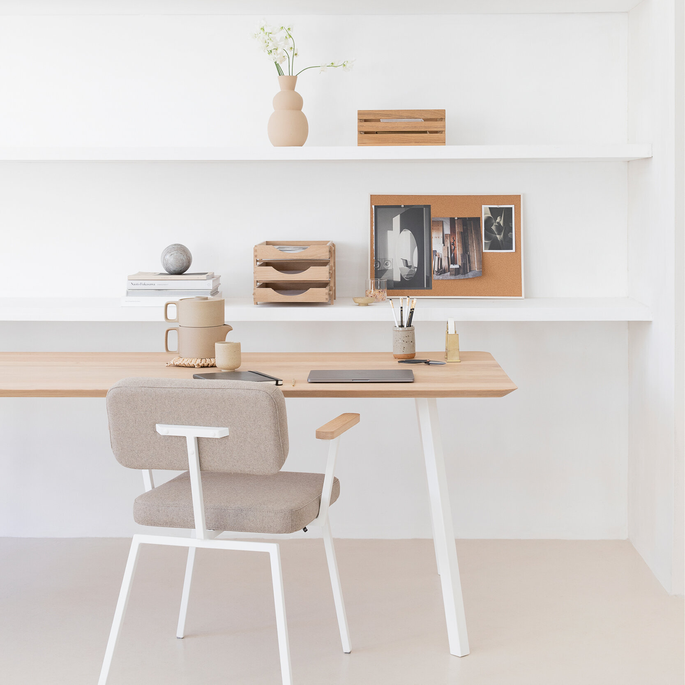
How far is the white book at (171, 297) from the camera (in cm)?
261.9
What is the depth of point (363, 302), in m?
2.641
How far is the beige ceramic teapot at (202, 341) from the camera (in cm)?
233.0
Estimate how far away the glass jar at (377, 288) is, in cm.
268.0
